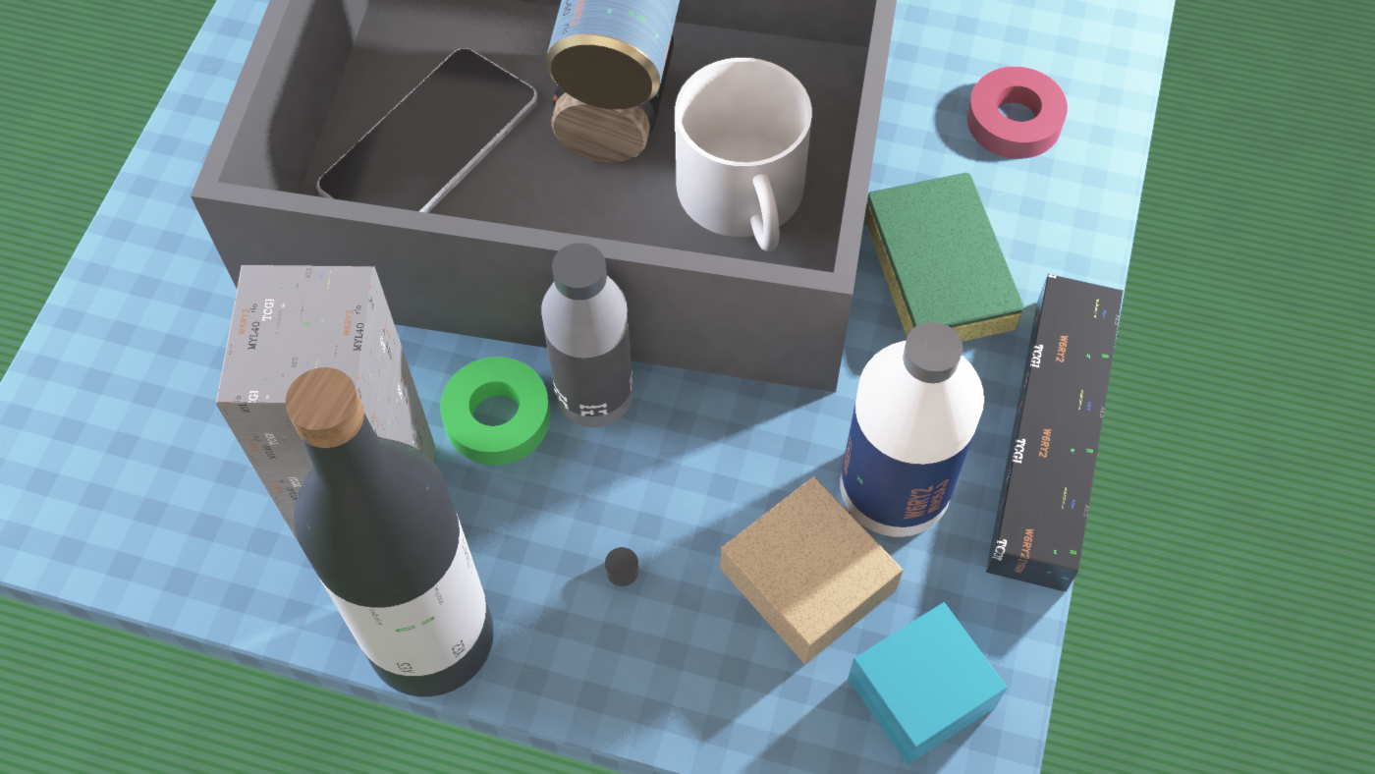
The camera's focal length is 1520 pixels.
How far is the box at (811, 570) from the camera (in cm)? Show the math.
Physical size ≈ 8.3 cm
Endpoints: (763, 515), (857, 621)
Size in pixels = √((857 − 763)² + (621 − 515)²) = 142 px
Depth = focal length × physical size / size in pixels = 1520 × 8.3 / 142 = 88.8 cm
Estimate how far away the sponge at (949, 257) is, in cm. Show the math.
Physical size ≈ 7.8 cm
Endpoints: (887, 280), (997, 241)
Size in pixels = √((997 − 887)² + (280 − 241)²) = 117 px
Depth = focal length × physical size / size in pixels = 1520 × 7.8 / 117 = 101.3 cm
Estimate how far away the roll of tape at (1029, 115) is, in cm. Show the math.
Physical size ≈ 6.6 cm
Endpoints: (971, 100), (1063, 124)
Size in pixels = √((1063 − 971)² + (124 − 100)²) = 95 px
Depth = focal length × physical size / size in pixels = 1520 × 6.6 / 95 = 105.6 cm
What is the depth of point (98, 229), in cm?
104.8
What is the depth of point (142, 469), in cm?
96.1
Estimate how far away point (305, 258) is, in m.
0.955
